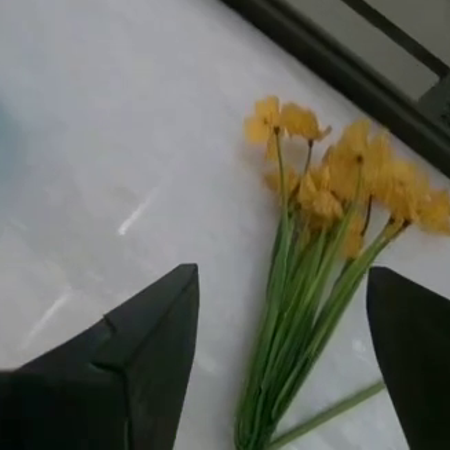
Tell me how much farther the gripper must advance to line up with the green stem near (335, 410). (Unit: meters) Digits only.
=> 0.085
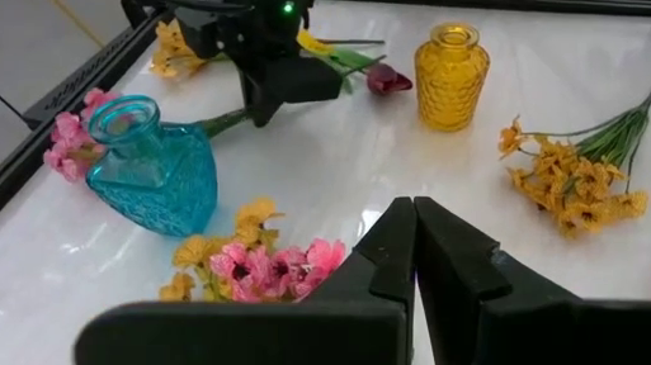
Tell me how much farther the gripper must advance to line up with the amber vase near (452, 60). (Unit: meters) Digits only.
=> 0.297
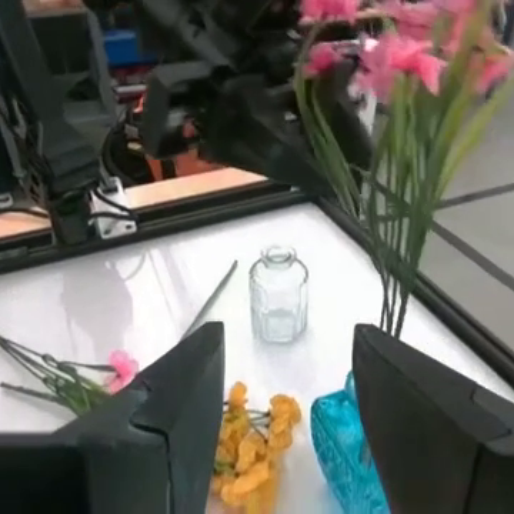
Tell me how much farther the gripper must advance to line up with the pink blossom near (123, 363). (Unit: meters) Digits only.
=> 0.226
